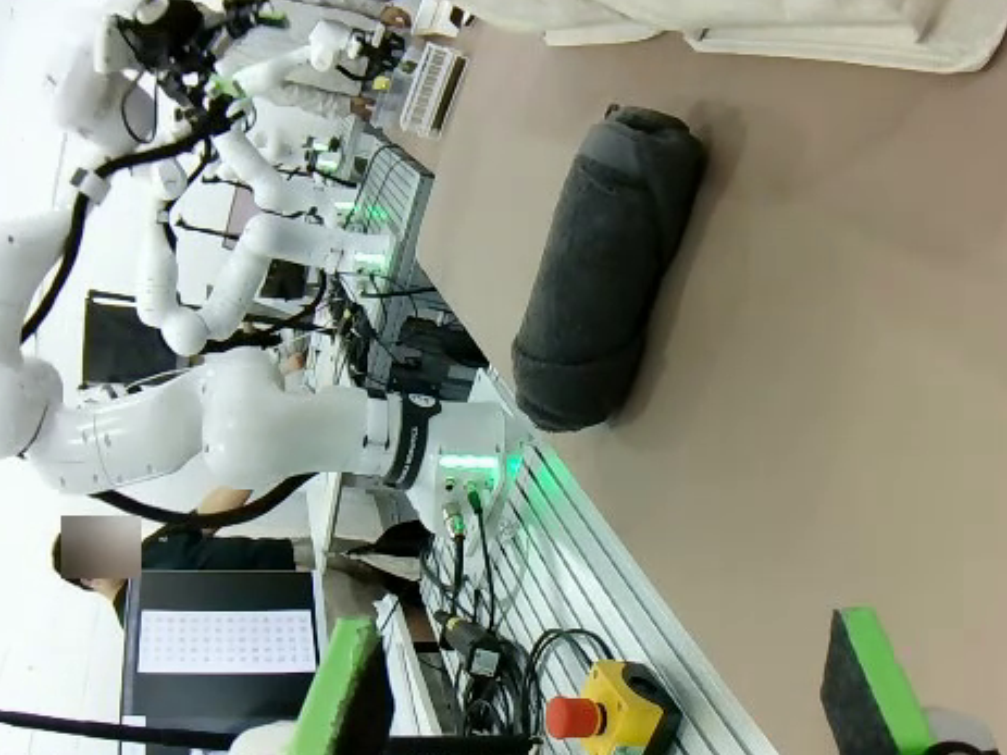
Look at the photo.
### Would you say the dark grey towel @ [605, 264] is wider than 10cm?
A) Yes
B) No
B

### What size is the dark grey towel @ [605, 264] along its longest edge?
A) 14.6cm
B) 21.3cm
B

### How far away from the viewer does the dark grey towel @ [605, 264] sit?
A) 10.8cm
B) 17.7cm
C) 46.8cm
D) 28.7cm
C

